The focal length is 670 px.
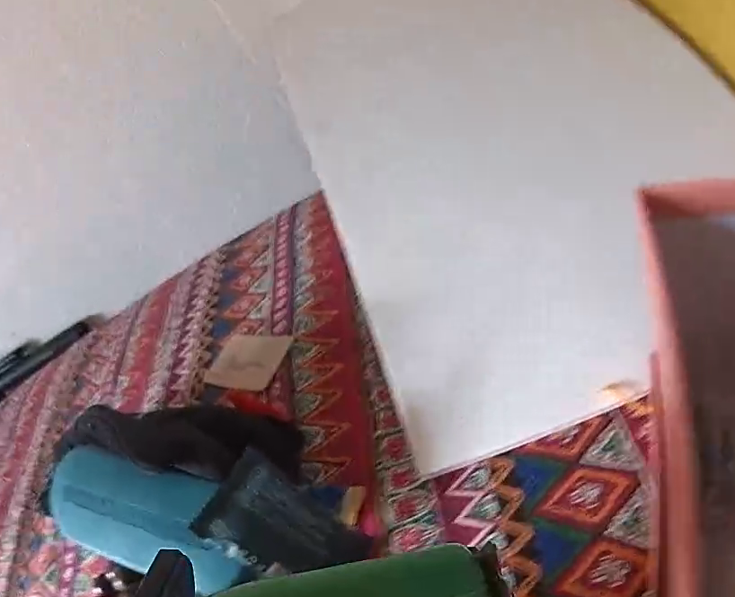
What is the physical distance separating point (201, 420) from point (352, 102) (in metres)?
0.220

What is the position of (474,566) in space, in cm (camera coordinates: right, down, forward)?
(1.6, 3.8, 8.6)

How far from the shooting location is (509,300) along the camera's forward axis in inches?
11.88

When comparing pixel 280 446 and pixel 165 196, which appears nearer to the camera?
pixel 280 446

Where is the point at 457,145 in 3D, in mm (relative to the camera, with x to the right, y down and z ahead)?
(50, -87, 357)

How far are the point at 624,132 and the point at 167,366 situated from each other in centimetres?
33.4

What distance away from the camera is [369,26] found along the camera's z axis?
0.440m

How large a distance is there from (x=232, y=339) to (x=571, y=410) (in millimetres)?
241

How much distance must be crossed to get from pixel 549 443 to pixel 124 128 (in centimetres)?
54.1

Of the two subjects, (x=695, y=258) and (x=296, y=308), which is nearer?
(x=695, y=258)

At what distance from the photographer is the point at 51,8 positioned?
1.752 ft

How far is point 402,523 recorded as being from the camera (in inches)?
10.30

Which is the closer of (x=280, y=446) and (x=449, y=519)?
(x=449, y=519)

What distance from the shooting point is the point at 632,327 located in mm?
273

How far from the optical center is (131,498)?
0.891 feet

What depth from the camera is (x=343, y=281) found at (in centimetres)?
41.1

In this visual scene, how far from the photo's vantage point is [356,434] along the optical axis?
1.024 feet

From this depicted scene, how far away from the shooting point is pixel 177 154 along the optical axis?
64.7 cm

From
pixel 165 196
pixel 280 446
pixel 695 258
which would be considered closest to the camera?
pixel 695 258

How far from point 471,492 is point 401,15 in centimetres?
33.6

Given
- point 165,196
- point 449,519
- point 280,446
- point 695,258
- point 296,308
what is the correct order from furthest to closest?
point 165,196 → point 296,308 → point 280,446 → point 449,519 → point 695,258

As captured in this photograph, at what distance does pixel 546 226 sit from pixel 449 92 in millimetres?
117

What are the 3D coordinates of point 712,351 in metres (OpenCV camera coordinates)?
(0.130, 0.014, 0.220)
